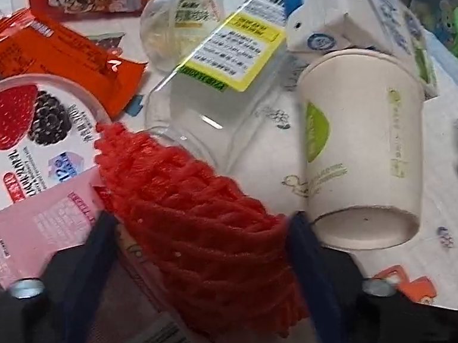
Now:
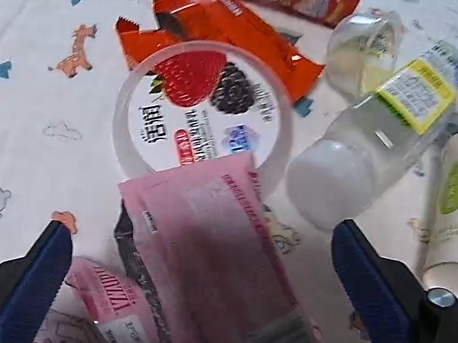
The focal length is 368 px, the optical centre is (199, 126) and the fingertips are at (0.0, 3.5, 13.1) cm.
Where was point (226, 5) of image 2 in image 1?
[36, 29]
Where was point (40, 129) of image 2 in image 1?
out of view
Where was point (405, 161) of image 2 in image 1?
[247, 123]
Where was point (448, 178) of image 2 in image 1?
[306, 122]
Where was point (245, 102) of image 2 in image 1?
[63, 128]
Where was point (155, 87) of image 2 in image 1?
out of view
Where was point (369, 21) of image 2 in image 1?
out of view
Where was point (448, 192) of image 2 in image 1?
[309, 137]
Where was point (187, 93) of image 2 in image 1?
[6, 134]
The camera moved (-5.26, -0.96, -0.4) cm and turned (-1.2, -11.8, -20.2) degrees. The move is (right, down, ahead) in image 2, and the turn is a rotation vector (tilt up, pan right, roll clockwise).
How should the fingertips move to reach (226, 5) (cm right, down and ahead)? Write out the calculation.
Match in image 1: (36, 29)
Lens distortion: too large to triangulate
Depth by eye ≈ 23.7 cm
Right of the camera ≈ 1.8 cm
Down from the camera ≈ -8.2 cm
From the fingertips = (right, down, depth) - fingertips = (1.8, -8.2, 23.7) - (0.0, 3.5, 13.1) = (1.8, -11.7, 10.6) cm
Between the fingers? no
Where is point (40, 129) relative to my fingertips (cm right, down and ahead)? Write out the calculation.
Match in image 1: out of view, so can't triangulate
Depth by eye ≈ 19.2 cm
Right of the camera ≈ -8.9 cm
Down from the camera ≈ 0.2 cm
From the fingertips = (right, down, depth) - fingertips = (-8.9, 0.2, 19.2) - (0.0, 3.5, 13.1) = (-8.9, -3.3, 6.1) cm
Between the fingers? no
